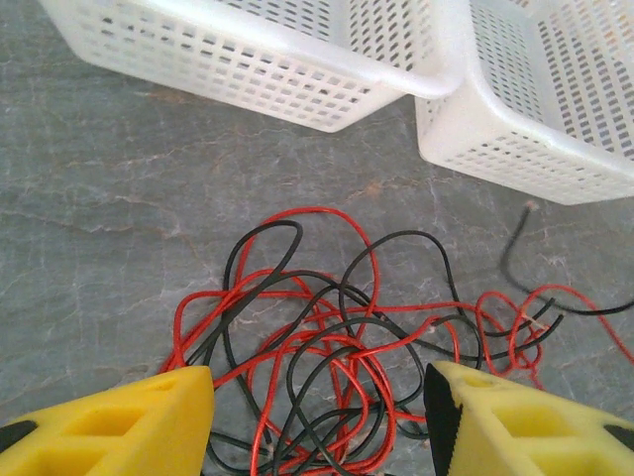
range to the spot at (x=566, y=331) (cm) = 34.5
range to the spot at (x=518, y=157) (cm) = 29.7
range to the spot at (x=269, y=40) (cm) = 18.2
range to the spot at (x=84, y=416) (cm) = 6.9
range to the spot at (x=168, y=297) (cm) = 22.5
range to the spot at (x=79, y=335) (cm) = 20.2
